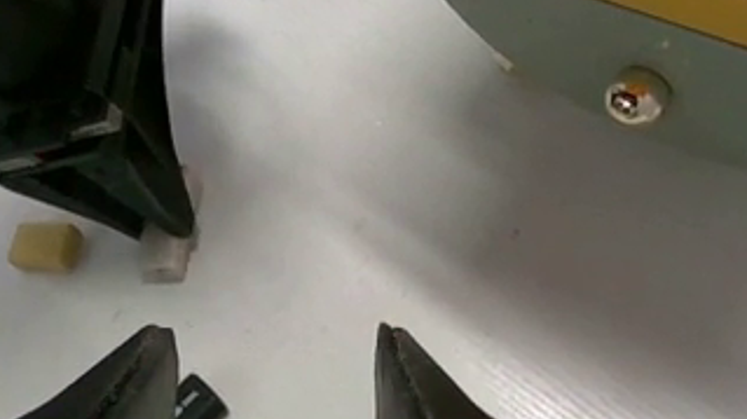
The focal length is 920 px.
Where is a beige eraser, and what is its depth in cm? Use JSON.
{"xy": [48, 246], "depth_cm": 45.5}
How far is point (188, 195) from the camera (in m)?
0.43
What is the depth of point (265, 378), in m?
0.39
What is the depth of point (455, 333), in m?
0.37
